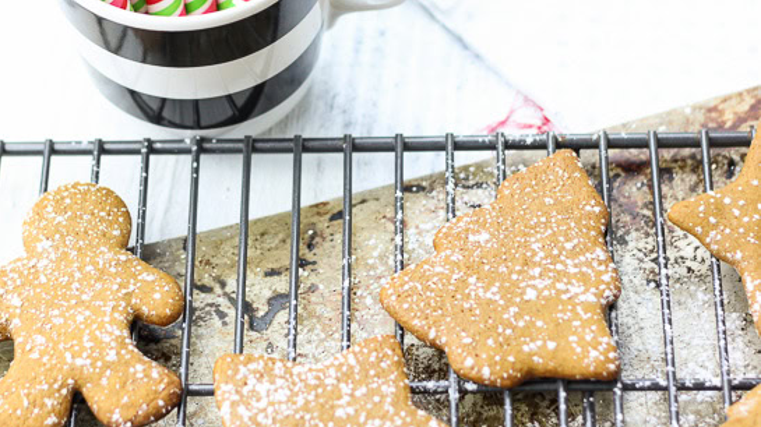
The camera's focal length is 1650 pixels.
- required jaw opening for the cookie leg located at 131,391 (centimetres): 2.8
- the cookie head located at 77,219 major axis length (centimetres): 3.3
